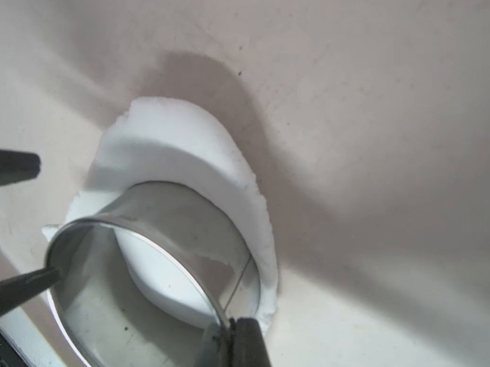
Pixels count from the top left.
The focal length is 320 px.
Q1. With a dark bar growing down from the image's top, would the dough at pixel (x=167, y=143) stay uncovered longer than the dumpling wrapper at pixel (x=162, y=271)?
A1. No.

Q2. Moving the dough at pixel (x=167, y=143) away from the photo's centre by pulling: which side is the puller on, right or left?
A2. Left.

